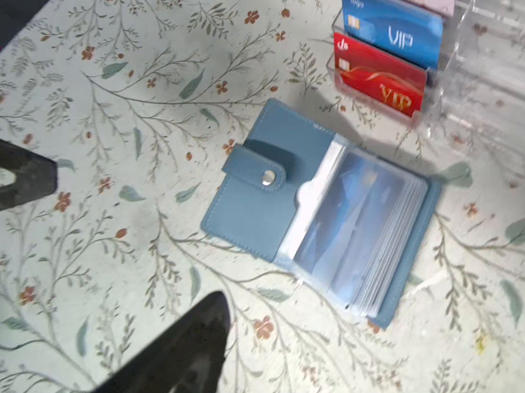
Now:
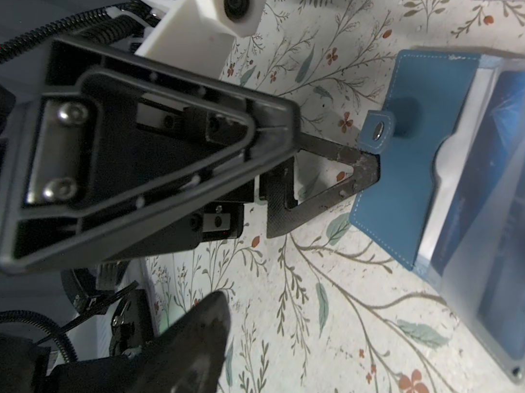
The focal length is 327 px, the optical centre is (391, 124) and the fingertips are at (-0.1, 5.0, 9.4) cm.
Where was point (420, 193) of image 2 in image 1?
[285, 212]
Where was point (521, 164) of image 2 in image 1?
[359, 210]
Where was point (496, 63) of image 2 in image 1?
[344, 143]
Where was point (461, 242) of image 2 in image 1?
[317, 247]
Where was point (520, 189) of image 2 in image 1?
[357, 222]
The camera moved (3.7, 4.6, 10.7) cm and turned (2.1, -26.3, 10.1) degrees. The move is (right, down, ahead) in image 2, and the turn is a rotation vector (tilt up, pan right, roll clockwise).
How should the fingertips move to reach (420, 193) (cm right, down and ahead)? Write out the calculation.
Match in image 1: (285, 212)
Lens distortion: small, but non-square pixels can throw off triangulation
Estimated depth ≈ 16.0 cm
Right of the camera ≈ 1.4 cm
Down from the camera ≈ 3.2 cm
From the fingertips = (right, down, depth) - fingertips = (1.4, 3.2, 16.0) - (-0.1, 5.0, 9.4) = (1.5, -1.8, 6.6) cm
Between the fingers? no
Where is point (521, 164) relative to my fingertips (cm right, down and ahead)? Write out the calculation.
Match in image 1: (359, 210)
Lens distortion: small, but non-square pixels can throw off triangulation
Estimated depth ≈ 11.9 cm
Right of the camera = (x - centre x) · depth / focal length = (521 - 391) · 11.9 / 327 = 4.7 cm
Down from the camera = (y - centre y) · depth / focal length = (164 - 124) · 11.9 / 327 = 1.5 cm
From the fingertips = (right, down, depth) - fingertips = (4.7, 1.5, 11.9) - (-0.1, 5.0, 9.4) = (4.8, -3.5, 2.5) cm
Between the fingers? no
